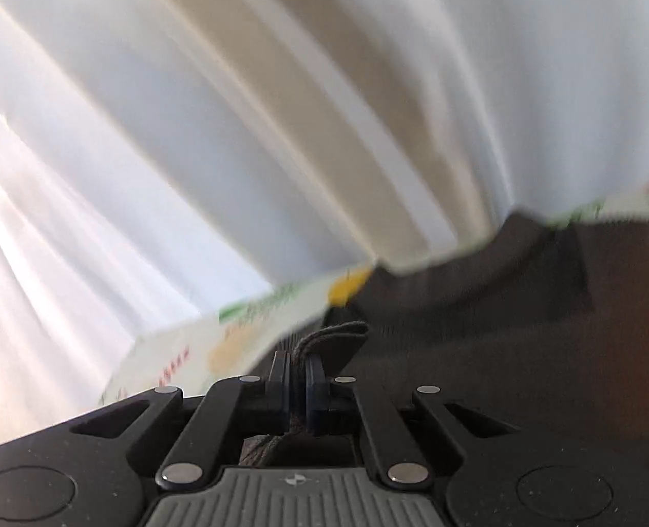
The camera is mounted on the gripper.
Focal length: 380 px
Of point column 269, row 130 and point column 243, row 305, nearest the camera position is point column 269, row 130.
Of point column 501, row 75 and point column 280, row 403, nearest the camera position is point column 280, row 403.
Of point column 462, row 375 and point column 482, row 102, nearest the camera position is point column 462, row 375.
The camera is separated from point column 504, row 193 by 312 mm.
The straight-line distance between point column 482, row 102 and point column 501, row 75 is 28 mm.
